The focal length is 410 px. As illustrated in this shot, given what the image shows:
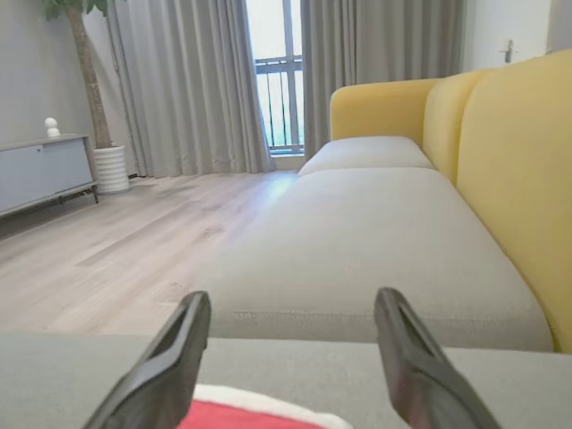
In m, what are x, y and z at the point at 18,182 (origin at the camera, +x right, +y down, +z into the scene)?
(-1.568, -0.188, 2.423)

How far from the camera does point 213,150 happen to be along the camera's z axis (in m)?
3.979

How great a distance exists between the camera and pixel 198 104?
3.907m

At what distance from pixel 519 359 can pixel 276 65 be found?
3761 mm

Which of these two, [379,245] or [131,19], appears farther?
[131,19]

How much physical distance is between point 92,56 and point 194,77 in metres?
0.839

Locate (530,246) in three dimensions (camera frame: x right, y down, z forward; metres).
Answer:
(0.409, 0.053, 0.678)

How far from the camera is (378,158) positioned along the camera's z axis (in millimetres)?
1783

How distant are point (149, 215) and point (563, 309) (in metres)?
2.431

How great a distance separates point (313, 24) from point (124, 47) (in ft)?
5.631

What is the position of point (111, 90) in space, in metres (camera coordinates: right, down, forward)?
(-1.537, -1.079, 3.763)

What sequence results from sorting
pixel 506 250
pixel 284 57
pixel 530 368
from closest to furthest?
pixel 530 368, pixel 506 250, pixel 284 57

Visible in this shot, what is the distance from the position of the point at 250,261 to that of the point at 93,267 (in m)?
1.347

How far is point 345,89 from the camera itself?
2.828 meters

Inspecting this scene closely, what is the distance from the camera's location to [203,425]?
0.796 feet

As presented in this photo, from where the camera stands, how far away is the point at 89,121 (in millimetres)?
3531

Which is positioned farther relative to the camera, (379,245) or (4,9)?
(4,9)

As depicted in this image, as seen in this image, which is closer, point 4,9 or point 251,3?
point 4,9

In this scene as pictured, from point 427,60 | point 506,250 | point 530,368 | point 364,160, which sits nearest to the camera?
point 530,368

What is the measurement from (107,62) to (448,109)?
10.505ft

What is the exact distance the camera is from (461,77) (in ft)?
5.574

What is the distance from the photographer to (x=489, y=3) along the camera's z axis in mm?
2451

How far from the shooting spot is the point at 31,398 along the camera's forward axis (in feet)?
1.160
